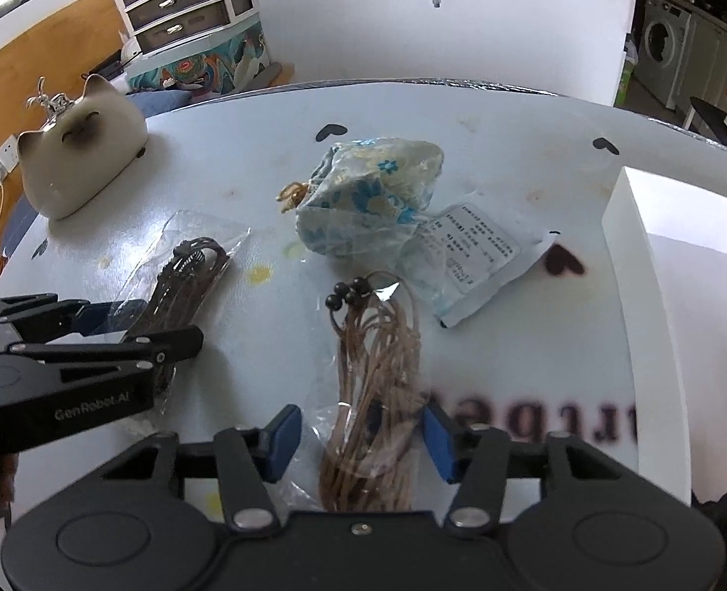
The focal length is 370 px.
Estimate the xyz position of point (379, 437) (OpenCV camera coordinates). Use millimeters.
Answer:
(6, 51, 127)

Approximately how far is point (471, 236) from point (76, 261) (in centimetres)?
34.4

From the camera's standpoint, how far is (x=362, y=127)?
12.23 inches

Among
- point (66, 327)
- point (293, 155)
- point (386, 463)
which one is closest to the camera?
point (386, 463)

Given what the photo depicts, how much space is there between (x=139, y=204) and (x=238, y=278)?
0.565 ft

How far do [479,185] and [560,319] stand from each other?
0.116 meters

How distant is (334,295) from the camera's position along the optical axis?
159mm

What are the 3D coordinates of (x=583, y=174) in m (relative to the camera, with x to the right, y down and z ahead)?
(0.176, -0.100, 0.249)

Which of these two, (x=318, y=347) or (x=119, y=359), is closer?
(x=119, y=359)

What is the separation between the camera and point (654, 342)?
0.443 feet

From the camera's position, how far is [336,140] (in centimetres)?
30.3

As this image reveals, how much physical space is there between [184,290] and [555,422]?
219mm

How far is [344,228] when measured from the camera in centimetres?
17.4

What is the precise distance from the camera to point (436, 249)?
0.209 meters

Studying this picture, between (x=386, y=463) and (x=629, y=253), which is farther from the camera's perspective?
(x=629, y=253)

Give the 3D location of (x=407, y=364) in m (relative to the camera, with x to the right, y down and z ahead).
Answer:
(0.017, 0.027, 0.142)

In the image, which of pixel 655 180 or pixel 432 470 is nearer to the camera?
pixel 432 470

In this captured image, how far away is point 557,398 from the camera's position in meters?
0.159

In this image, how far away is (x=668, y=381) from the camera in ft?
0.380

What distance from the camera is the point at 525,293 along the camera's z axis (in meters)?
0.195

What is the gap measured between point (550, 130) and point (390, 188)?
229 millimetres

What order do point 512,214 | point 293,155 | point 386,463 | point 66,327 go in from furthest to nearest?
1. point 293,155
2. point 512,214
3. point 66,327
4. point 386,463

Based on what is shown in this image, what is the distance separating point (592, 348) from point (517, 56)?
43.87 inches
